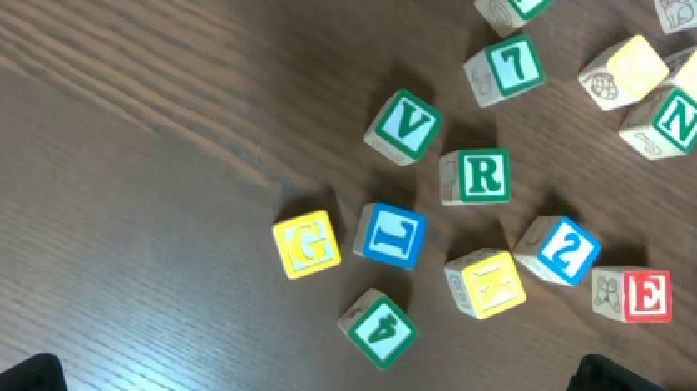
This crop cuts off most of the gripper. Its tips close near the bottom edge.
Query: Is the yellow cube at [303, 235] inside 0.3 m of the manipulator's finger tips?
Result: yes
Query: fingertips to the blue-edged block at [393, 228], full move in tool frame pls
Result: right: 0.043 m, down: 0.072 m, forward: 0.184 m
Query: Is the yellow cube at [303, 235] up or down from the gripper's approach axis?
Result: down
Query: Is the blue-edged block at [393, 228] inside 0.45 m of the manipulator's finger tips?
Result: yes
